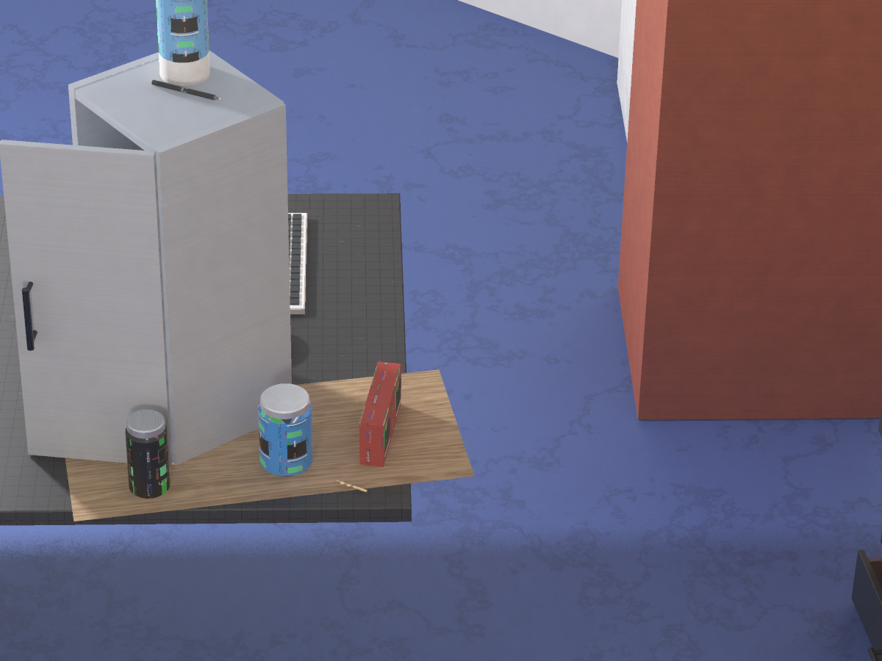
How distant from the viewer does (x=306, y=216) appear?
481.9cm

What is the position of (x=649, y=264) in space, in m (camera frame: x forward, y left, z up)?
(5.329, -0.412, 0.132)

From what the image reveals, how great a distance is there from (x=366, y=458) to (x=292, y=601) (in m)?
0.903

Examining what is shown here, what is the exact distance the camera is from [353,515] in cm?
417.9

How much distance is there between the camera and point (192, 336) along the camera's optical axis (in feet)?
13.576

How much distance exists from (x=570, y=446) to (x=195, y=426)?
55.49 inches

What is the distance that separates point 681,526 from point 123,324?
1.574 meters

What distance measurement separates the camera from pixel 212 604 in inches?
199.71

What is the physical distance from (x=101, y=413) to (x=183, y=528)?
1088 mm

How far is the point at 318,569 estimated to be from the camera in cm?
516.0

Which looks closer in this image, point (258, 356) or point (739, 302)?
point (258, 356)

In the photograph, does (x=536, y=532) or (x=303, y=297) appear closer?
(x=303, y=297)

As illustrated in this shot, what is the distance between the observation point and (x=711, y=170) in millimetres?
5206

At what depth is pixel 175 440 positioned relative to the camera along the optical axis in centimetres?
422.3

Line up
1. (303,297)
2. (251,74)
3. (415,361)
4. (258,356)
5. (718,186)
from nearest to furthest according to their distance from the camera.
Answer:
(258,356), (303,297), (718,186), (415,361), (251,74)

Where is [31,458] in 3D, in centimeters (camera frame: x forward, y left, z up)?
(426.0, 64.8, -20.3)

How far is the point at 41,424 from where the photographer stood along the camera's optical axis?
4.224 meters
